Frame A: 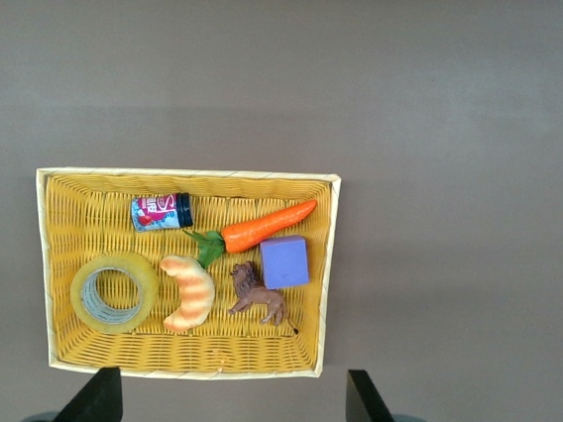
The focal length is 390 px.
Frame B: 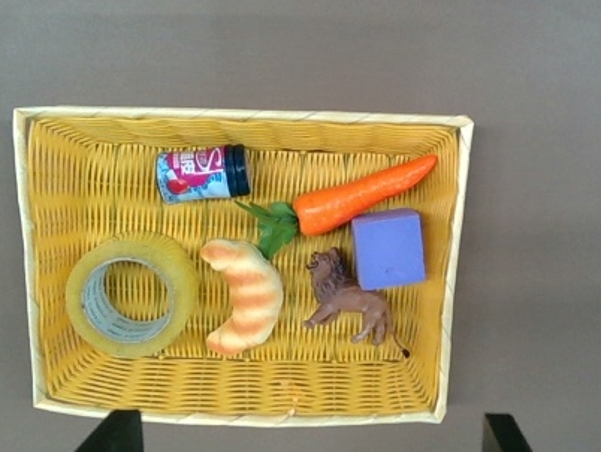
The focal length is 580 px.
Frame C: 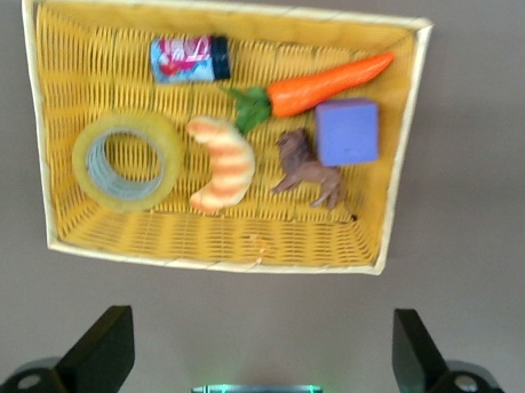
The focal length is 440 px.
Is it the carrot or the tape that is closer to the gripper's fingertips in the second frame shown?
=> The carrot
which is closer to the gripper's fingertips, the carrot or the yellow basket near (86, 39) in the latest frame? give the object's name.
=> The carrot
